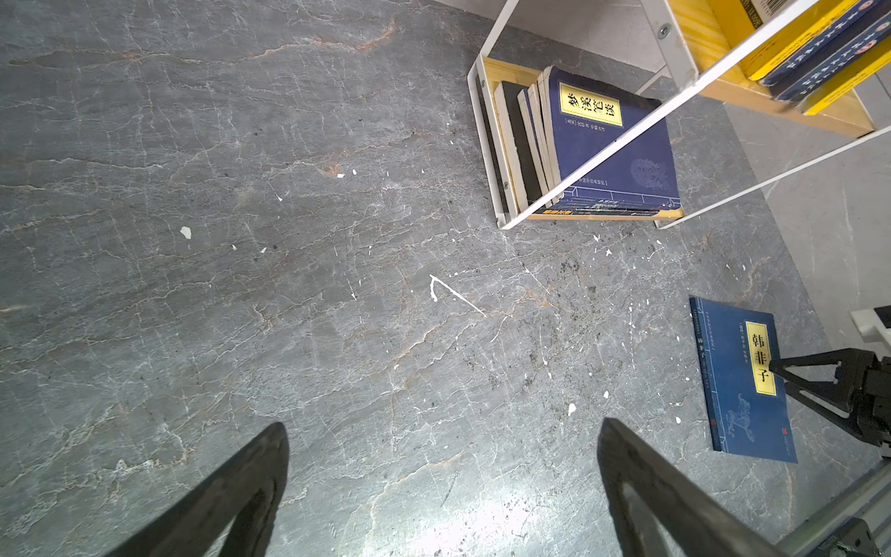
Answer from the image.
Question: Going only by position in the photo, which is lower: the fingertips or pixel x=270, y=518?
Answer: Pixel x=270, y=518

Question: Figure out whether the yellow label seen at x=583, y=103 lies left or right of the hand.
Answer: Right

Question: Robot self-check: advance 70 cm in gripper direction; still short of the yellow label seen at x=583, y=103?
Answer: No

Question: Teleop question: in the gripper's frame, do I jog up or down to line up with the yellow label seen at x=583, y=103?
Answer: Up

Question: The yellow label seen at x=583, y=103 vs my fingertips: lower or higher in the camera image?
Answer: Higher

